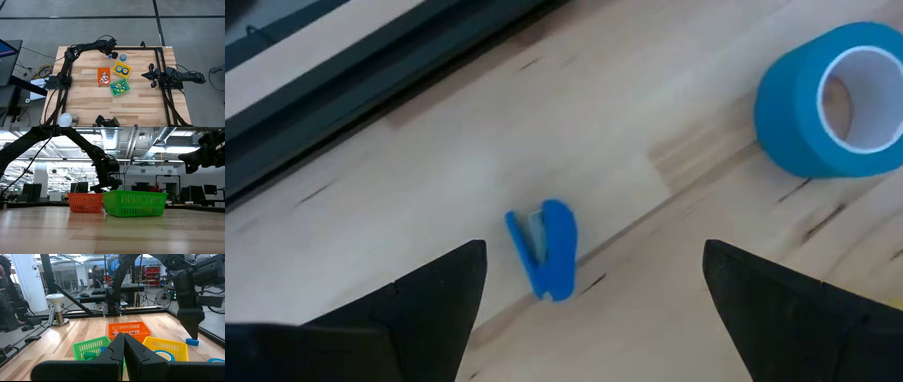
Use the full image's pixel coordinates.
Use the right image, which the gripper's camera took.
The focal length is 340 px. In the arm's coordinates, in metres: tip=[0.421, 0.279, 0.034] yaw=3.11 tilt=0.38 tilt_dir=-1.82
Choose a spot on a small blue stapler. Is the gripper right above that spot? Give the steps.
Small blue stapler: at (548, 249)
Spot straight below the gripper: (581, 240)
Offset right in the picture ≈ -0.015 m
Offset up in the picture ≈ -0.001 m
Picture right, in the arm's axes = (cos(yaw), sin(yaw)) = (cos(3.11), sin(3.11)) = (-1.000, 0.032)
Picture up, in the arm's axes = (-sin(yaw), cos(yaw)) = (-0.032, -1.000)
Move = offset right · picture right + offset up · picture up = -0.015 · (-1.000, 0.032) + (-0.001) · (-0.032, -1.000) = (0.015, 0.001) m
Goal = tip + move = (0.421, 0.279) + (0.015, 0.001) = (0.436, 0.280) m
Distance to move = √(0.015² + 0.001²) = 0.015 m
Lined up (within 0.02 m)? 0.015 < 0.02, so yes
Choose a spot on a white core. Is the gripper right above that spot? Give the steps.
White core: at (838, 101)
Spot straight below the gripper: (581, 240)
Offset right in the picture ≈ 0.121 m
Offset up in the picture ≈ 0.064 m
Picture right, in the arm's axes = (cos(yaw), sin(yaw)) = (cos(3.11), sin(3.11)) = (-1.000, 0.032)
Picture up, in the arm's axes = (-sin(yaw), cos(yaw)) = (-0.032, -1.000)
Move = offset right · picture right + offset up · picture up = 0.121 · (-1.000, 0.032) + 0.064 · (-0.032, -1.000) = (-0.123, -0.060) m
Goal = tip + move = (0.421, 0.279) + (-0.123, -0.060) = (0.298, 0.219) m
Distance to move = √((-0.123)² + (-0.060)²) = 0.137 m
Lined up (within 0.02 m)? 0.137 ≥ 0.02, so no
